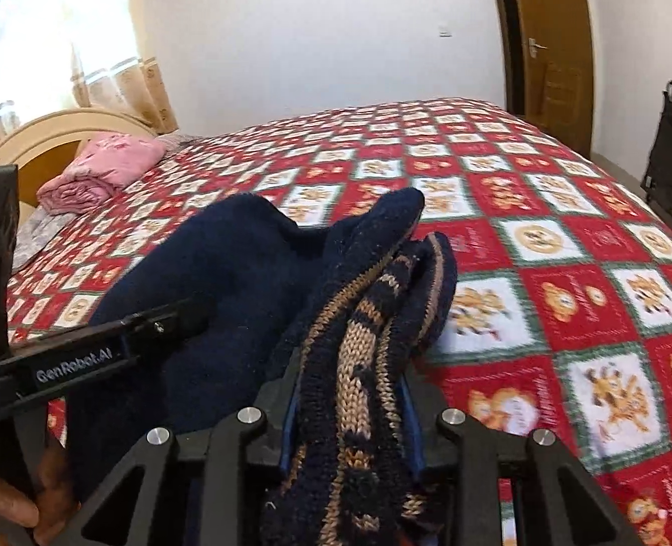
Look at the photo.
Q: Quick one: depth of the surface at (434,220)? Measure in centimeters.
A: 35.7
Q: How far into the scene is the surface at (527,427), counting from the camera? Measure in centimeters.
A: 14.7
Q: Say the depth of the surface at (237,114). Measure in centimeters.
A: 209.3
Q: How far away does the surface at (603,191) sit from the point where this was shot? Measure in centimeters.
A: 34.9
